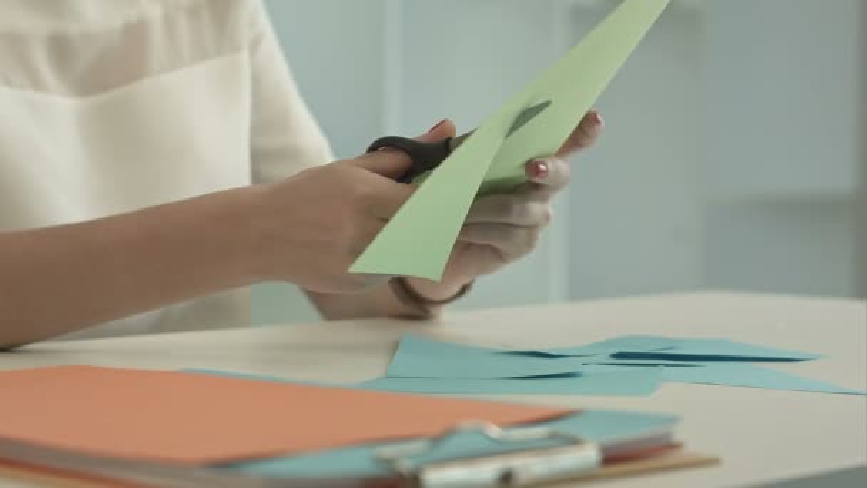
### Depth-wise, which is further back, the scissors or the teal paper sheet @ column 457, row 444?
The scissors.

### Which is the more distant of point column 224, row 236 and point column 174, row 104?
Point column 174, row 104.

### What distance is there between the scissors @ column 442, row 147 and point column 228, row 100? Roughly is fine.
0.5 meters.

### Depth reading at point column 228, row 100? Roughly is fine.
1.9 meters.

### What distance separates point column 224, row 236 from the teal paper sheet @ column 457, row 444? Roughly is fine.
0.5 meters.

